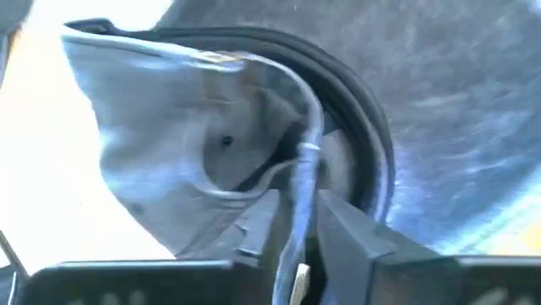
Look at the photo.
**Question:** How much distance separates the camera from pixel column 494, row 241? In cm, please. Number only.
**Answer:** 12.7

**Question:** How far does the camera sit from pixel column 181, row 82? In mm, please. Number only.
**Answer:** 121

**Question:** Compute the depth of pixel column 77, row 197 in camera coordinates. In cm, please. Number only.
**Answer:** 26.8

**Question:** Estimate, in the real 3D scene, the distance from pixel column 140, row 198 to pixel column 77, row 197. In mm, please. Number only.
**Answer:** 193

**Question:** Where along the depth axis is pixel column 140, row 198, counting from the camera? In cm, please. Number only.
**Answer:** 12.9

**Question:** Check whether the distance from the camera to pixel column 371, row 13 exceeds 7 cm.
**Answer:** Yes.

